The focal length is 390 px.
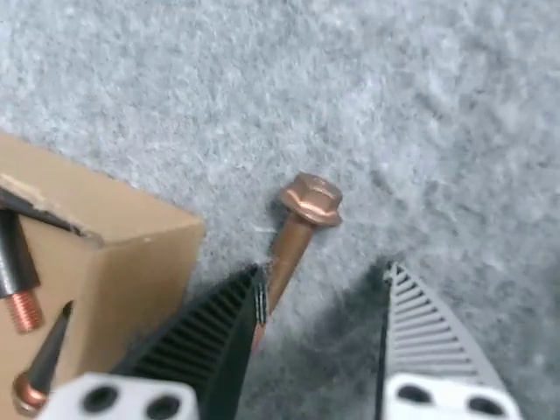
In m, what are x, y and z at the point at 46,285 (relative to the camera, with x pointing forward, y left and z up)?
(0.163, 0.096, -0.031)

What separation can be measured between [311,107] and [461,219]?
0.056 m

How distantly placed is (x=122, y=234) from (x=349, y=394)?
8.8cm

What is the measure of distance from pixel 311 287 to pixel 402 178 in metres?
0.045

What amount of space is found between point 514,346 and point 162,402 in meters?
0.097

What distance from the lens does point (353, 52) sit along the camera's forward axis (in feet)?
0.389

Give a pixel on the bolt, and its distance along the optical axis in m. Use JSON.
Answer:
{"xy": [297, 237], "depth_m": 0.120}

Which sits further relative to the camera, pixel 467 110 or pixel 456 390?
pixel 467 110

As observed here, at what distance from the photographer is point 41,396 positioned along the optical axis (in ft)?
0.488

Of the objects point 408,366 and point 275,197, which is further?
point 275,197

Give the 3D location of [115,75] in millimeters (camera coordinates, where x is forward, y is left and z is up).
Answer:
(144, 60, 49)

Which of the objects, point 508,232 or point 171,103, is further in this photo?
point 171,103

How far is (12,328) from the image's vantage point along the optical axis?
170 millimetres

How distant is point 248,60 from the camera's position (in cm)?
12.8

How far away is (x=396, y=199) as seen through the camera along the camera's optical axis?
0.119 meters

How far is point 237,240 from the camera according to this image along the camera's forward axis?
5.37 inches

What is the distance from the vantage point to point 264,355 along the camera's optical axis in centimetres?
13.8

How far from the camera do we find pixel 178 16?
134 millimetres

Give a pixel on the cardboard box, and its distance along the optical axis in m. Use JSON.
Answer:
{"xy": [115, 254], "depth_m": 0.095}
